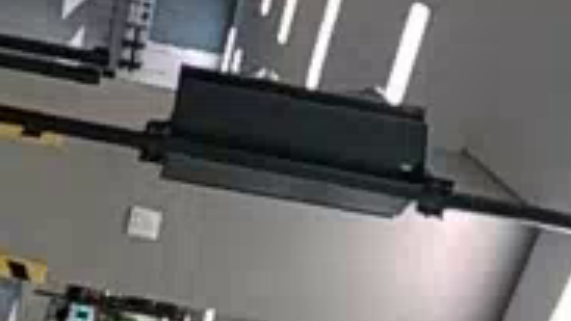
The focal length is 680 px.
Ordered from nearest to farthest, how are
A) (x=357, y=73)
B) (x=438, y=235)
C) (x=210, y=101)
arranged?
(x=210, y=101)
(x=438, y=235)
(x=357, y=73)

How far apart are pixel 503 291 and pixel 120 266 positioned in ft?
5.169

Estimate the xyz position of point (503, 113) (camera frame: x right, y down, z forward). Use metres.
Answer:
(0.988, -0.221, 3.387)

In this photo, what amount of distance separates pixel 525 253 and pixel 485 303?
26.3 centimetres

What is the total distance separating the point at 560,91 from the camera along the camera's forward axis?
2980mm

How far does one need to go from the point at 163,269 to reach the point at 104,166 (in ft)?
1.678

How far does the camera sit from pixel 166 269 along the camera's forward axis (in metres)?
2.775

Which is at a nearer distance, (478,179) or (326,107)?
(326,107)

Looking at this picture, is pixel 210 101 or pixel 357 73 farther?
pixel 357 73

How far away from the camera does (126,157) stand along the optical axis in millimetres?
2583

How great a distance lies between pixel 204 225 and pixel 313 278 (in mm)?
510

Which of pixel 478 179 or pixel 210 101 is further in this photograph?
pixel 478 179

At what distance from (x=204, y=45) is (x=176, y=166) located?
408.12 inches

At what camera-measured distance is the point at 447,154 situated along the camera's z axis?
349.3 cm

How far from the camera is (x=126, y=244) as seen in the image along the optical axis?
271.4 centimetres

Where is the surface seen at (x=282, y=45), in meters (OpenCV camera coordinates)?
(-0.073, -1.411, 8.359)

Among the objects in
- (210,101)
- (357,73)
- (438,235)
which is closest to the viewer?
(210,101)

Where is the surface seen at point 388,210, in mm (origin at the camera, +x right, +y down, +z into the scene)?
(282, 143, 2042)

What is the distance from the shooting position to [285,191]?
6.602 ft

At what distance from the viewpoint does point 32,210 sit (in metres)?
2.606

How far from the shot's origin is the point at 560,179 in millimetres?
2859

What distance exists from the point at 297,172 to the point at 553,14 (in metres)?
1.814

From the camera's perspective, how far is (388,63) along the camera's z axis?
5.017 m
